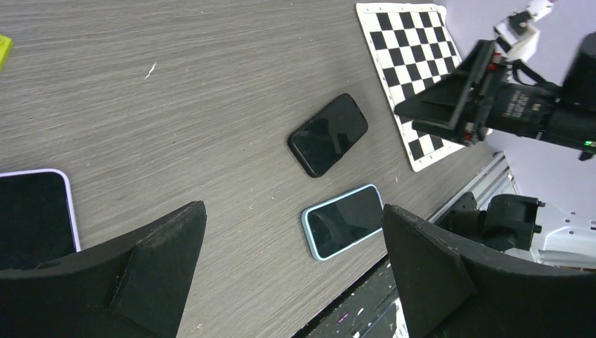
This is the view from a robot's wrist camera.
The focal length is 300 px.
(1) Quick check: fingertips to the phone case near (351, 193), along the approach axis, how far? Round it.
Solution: 19 cm
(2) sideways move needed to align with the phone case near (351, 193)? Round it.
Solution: 9 cm to the right
